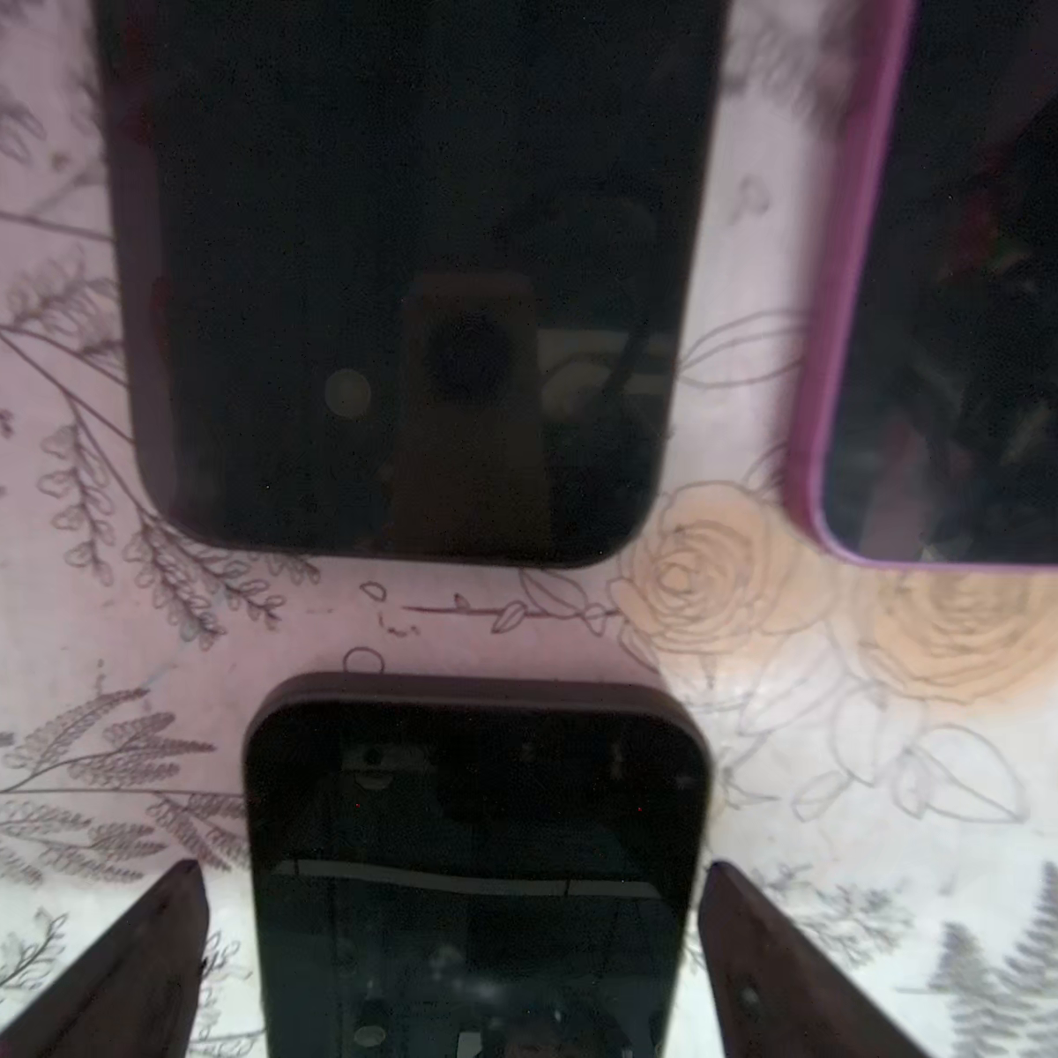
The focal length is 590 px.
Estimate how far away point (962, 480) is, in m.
0.080
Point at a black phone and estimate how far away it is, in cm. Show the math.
Pixel: (476, 871)
Edges: (251, 866), (696, 866)
Span in the image = 696 - 251 = 445 px
Actual span ~ 7.1 cm
Distance from the camera = focal length * actual span / span in the image = 590 * 7.1 / 445 = 9.4 cm
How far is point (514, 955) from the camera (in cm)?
10.1
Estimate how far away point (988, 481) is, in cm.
8.0
